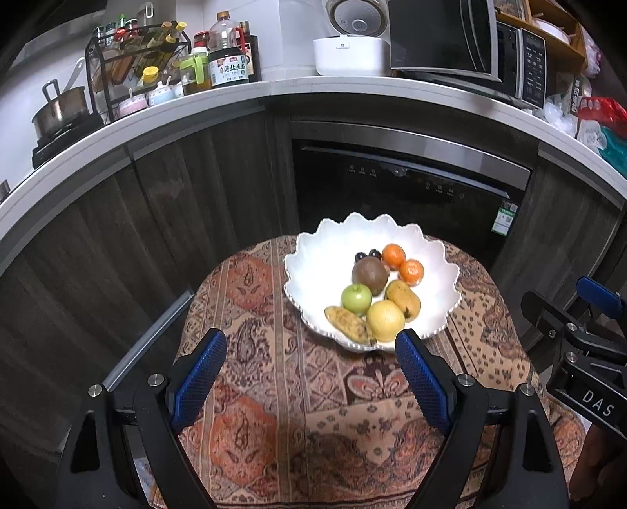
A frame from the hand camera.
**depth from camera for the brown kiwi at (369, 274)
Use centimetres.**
37.7

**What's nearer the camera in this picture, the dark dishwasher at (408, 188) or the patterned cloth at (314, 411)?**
patterned cloth

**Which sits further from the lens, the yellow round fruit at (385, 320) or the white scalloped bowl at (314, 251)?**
white scalloped bowl

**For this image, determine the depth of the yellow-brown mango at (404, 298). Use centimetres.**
34.4

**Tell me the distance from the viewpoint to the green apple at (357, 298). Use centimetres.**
34.7

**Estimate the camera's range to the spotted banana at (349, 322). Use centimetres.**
32.3

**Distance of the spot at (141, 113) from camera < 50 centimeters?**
yes

